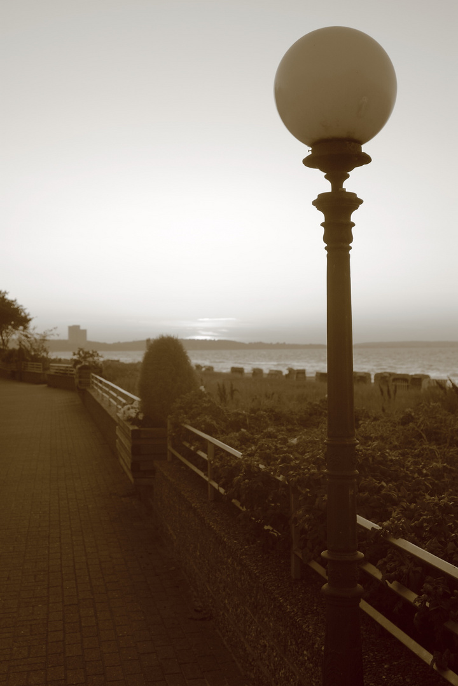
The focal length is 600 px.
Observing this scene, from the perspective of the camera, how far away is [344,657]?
252 cm

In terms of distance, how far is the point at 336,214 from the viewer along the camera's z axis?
2770mm

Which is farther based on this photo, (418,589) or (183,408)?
(183,408)

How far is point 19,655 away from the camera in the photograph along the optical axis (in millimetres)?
4215

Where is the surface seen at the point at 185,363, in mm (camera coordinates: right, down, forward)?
(-614, 283, 8430)

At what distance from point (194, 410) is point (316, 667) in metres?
4.71

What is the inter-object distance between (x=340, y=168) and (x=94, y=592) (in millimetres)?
4378

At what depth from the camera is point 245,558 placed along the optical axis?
4098mm

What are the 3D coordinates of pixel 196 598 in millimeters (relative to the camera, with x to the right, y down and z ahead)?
(-286, 2278, 5320)

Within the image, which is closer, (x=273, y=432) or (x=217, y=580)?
(x=217, y=580)

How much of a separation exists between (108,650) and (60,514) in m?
3.95

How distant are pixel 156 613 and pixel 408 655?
2.80 m

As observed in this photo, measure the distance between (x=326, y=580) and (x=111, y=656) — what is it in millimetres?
1709

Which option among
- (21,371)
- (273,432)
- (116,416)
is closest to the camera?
(273,432)

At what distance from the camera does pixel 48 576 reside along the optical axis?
5773 mm

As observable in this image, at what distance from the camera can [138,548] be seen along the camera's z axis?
6699 mm

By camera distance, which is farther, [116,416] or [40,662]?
[116,416]

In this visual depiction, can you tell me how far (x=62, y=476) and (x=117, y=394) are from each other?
321 centimetres

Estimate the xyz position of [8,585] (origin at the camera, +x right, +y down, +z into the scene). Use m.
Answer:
(-2.03, 2.24, 5.52)

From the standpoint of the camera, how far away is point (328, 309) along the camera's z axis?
274 cm

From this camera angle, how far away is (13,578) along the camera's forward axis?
5.69m

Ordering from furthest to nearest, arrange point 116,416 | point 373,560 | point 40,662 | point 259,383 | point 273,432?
point 259,383, point 116,416, point 273,432, point 40,662, point 373,560

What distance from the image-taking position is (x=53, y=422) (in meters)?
17.8
